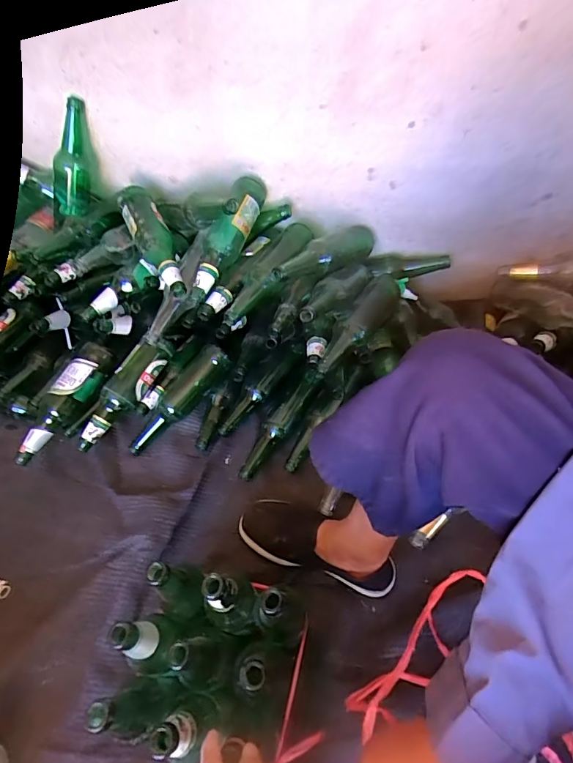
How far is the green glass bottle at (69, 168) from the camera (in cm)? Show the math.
Edges: (70, 95), (70, 218)
Actual size ≈ 23.9 cm
Size in pixels = 218 - 95 = 123 px
Focal length ≈ 430 px
Depth = focal length × actual size / size in pixels = 430 × 23.9 / 123 = 83.6 cm
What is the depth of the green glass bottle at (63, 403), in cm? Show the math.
Edges: (106, 348), (16, 462)
Actual size ≈ 28.5 cm
Size in pixels = √((106 - 16)² + (462 - 348)²) = 145 px
Depth = focal length × actual size / size in pixels = 430 × 28.5 / 145 = 84.5 cm
